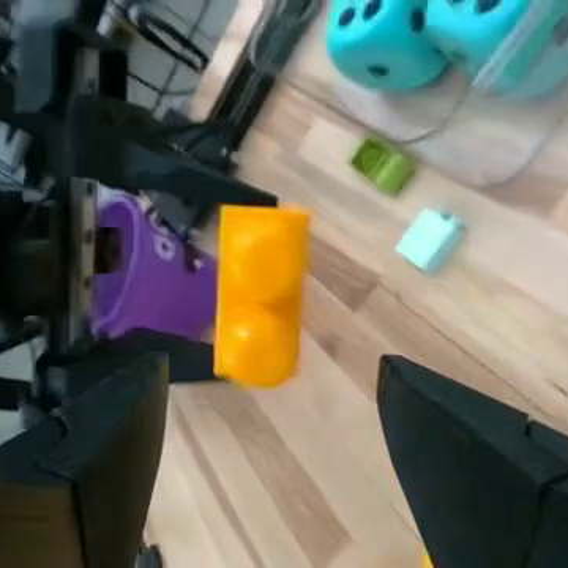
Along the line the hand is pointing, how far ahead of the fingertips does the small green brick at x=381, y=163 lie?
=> Only counting the approach direction, the small green brick at x=381, y=163 is forward of the fingertip plane by 0.344 m.
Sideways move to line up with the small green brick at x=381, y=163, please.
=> The left/right gap between the gripper fingers and the small green brick at x=381, y=163 measures 0.119 m right.
